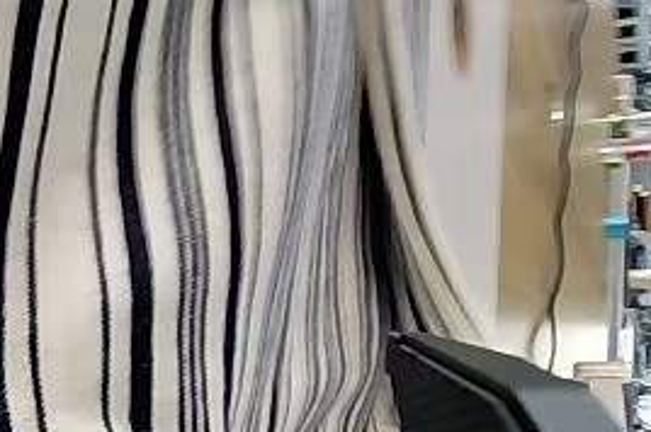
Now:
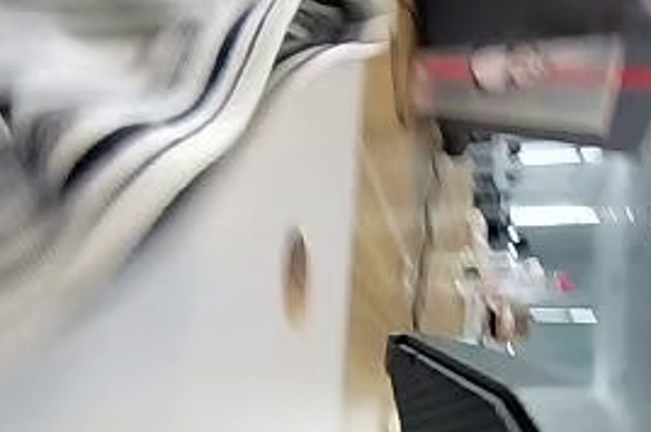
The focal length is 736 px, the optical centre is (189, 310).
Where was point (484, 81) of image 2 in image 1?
out of view
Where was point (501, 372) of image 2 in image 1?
on the gripper
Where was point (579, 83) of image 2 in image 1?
out of view
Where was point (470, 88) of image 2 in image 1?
out of view
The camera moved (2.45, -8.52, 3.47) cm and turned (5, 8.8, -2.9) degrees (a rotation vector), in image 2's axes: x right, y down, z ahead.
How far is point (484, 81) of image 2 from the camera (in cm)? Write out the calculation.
In image 1: out of view, so can't triangulate
Depth by eye ≈ 71.4 cm
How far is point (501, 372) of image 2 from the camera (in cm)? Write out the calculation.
In image 1: it moves with the camera, so can't triangulate
Depth by eye ≈ 7.5 cm
